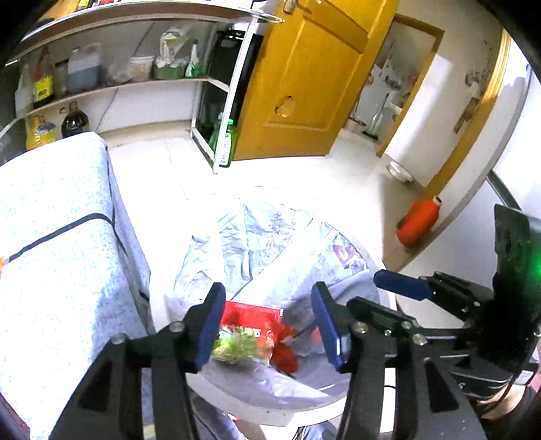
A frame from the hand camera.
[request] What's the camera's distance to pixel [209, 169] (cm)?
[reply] Around 92.3 cm.
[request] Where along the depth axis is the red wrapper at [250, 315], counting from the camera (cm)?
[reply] 28.3 cm or so.
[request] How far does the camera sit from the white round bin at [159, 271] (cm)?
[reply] Roughly 14.2 cm from the viewpoint.
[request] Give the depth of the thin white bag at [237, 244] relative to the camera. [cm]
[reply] About 26.6 cm.
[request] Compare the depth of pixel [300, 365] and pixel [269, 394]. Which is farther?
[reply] I'd go with pixel [300, 365].
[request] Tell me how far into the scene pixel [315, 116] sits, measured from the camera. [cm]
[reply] Approximately 107.0 cm.
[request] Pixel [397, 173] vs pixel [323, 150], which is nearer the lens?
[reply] Looks like pixel [323, 150].
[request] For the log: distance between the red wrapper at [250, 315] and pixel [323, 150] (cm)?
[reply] About 136.9 cm.
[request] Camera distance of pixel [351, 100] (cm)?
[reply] Its depth is about 110.8 cm.
